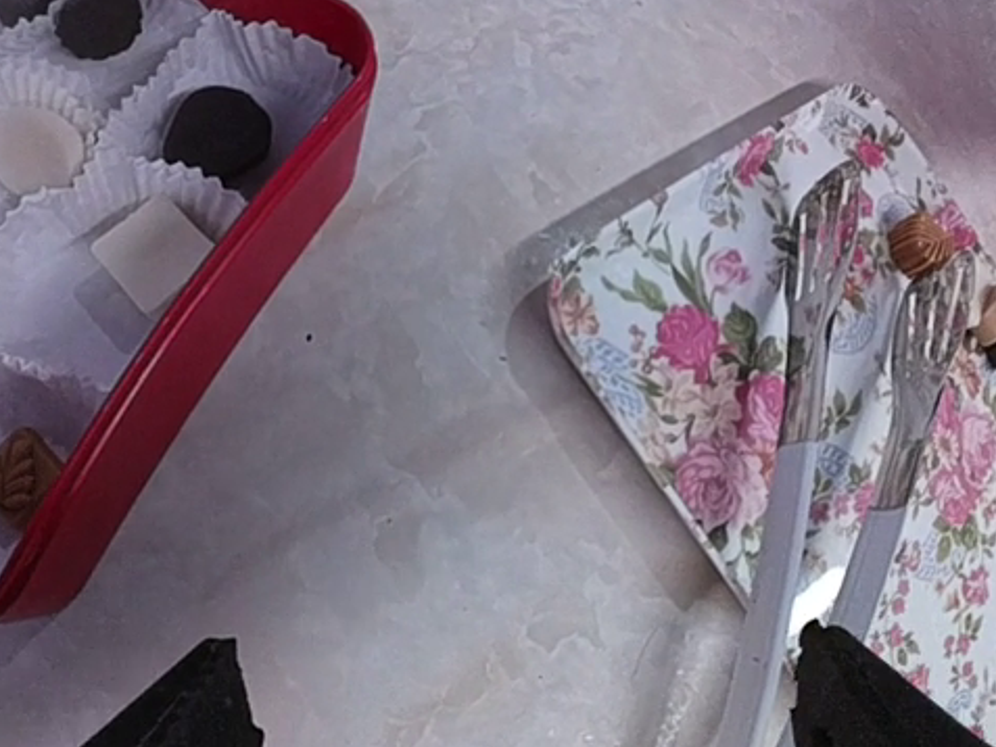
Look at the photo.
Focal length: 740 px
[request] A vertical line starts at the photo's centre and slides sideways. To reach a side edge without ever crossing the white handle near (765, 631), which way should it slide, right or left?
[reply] left
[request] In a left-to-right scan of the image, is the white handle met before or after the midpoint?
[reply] after
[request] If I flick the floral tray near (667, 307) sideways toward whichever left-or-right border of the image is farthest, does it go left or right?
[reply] left
